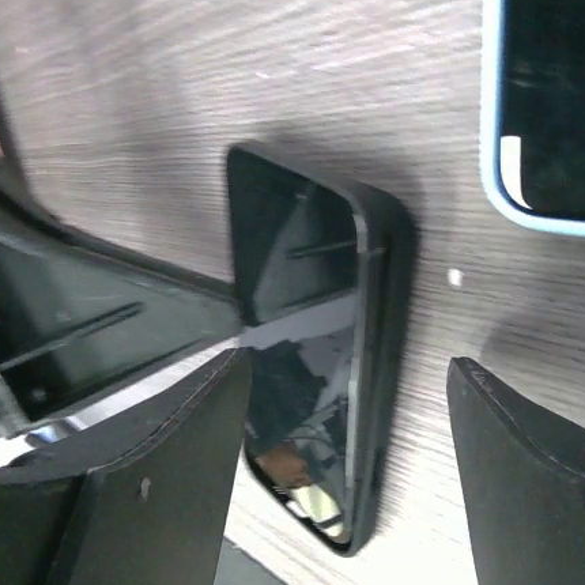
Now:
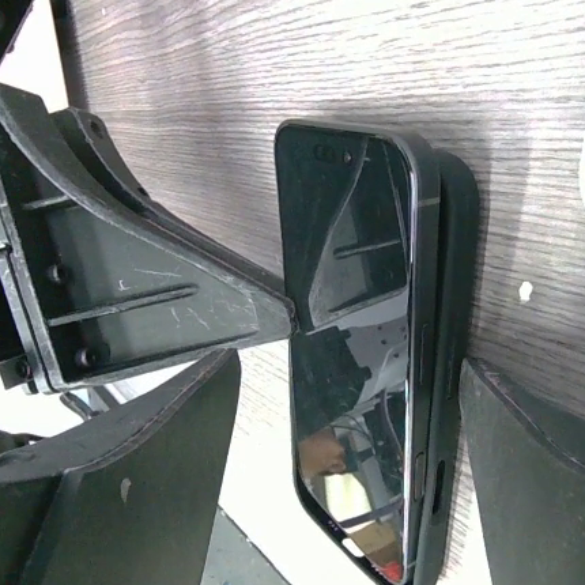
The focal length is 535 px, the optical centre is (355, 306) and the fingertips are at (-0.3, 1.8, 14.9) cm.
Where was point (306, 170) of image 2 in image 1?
[254, 189]
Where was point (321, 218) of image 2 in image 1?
[270, 229]
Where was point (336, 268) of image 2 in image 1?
[287, 268]
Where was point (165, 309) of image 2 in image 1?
[114, 331]
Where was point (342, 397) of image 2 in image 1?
[299, 407]
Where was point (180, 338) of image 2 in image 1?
[134, 355]
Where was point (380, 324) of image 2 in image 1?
[332, 333]
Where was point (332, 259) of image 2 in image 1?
[284, 259]
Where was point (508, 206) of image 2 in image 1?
[429, 204]
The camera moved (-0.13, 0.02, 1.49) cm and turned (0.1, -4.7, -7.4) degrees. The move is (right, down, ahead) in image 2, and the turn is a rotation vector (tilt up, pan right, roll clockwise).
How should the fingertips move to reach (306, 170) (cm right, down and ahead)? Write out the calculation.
In image 1: (254, 189)
Lens distortion: small
Without the rotation = (254, 189) rotated by (-0.1, 4.7, 7.4) degrees = (314, 182)
Parallax in y = 182 - 170 = 12 px
Pixels from centre = 182 - 306 = -124 px
Depth = (focal length · move down - pixels from centre · move ahead) / parallax = (535 · 0.02 - (-124) · 1.49) / 12 = (10.7 - (-184.76)) / 12 = 195.46 / 12 = 16.3 cm
Right of the camera = (x - centre x) · depth / focal length = (306 - 355) · 16.3 / 535 = -1.5 cm
Down from the camera = (y - centre y) · depth / focal length = (170 - 306) · 16.3 / 535 = -4.1 cm
Offset = (right, down, depth) - fingertips = (-1.5, -4.1, 16.3) - (-0.3, 1.8, 14.9) = (-1.2, -5.9, 1.4) cm
Would closing now pinch that exact spot? no
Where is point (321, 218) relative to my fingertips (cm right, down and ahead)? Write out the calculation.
In image 1: (270, 229)
Lens distortion: small
Without the rotation = (270, 229) rotated by (-0.1, 4.7, 7.4) degrees = (325, 223)
Parallax in y = 223 - 218 = 5 px, too small to triangulate
Depth by eye ≈ 15.7 cm
Right of the camera = (x - centre x) · depth / focal length = (321 - 355) · 15.7 / 535 = -1.0 cm
Down from the camera = (y - centre y) · depth / focal length = (218 - 306) · 15.7 / 535 = -2.6 cm
Offset = (right, down, depth) - fingertips = (-1.0, -2.6, 15.7) - (-0.3, 1.8, 14.9) = (-0.7, -4.4, 0.8) cm
Would closing now pinch that exact spot? no
